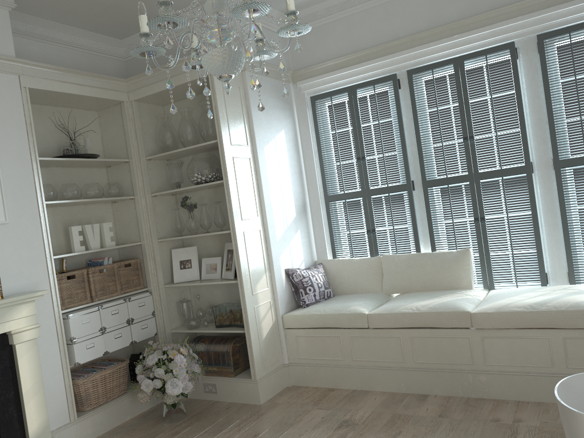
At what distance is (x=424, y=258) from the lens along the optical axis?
432 centimetres

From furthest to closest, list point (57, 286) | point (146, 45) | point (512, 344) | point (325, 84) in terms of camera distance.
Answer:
point (325, 84)
point (57, 286)
point (512, 344)
point (146, 45)

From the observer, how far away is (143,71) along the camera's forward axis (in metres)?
4.87

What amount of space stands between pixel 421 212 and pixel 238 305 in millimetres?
1799

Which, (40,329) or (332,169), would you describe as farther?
(332,169)

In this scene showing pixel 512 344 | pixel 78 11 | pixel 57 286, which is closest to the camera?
pixel 512 344

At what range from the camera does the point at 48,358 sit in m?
3.56

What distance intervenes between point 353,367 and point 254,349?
0.80 meters

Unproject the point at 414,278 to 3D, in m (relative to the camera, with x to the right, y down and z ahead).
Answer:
(1.05, 0.51, 4.31)

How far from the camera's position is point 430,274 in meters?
4.25

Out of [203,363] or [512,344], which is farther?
[203,363]

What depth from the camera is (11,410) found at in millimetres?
3186

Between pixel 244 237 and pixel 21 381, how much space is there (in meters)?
1.81

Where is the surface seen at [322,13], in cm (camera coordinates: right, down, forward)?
(28, -191, 470)

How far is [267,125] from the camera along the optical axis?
176 inches

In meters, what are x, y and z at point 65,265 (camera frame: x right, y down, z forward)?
(-1.81, 0.37, 4.03)

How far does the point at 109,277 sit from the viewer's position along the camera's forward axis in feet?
13.6

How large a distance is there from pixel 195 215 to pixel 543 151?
2.91 metres

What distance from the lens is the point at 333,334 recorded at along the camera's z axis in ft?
13.4

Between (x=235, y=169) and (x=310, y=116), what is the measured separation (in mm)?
1230

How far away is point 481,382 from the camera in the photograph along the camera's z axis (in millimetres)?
3523

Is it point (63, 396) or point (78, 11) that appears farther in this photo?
point (78, 11)

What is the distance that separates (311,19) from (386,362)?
316 centimetres
